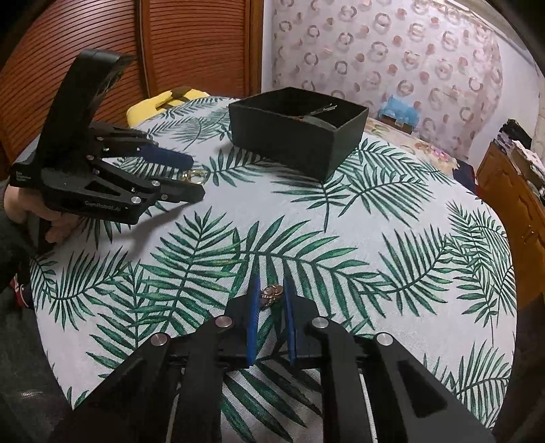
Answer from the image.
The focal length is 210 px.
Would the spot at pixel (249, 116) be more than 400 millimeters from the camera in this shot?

no

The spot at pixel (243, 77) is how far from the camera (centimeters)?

about 109.0 centimeters

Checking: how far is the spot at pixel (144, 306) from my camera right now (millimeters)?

about 117 millimeters

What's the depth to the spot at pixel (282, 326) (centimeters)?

about 11.5 centimeters

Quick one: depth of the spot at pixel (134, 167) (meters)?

about 0.224 meters

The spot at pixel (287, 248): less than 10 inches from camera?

yes

